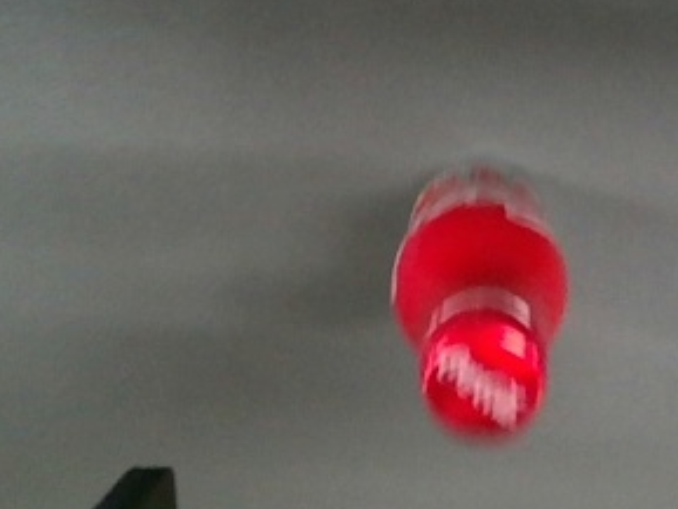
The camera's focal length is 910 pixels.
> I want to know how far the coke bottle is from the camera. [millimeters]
~200 mm
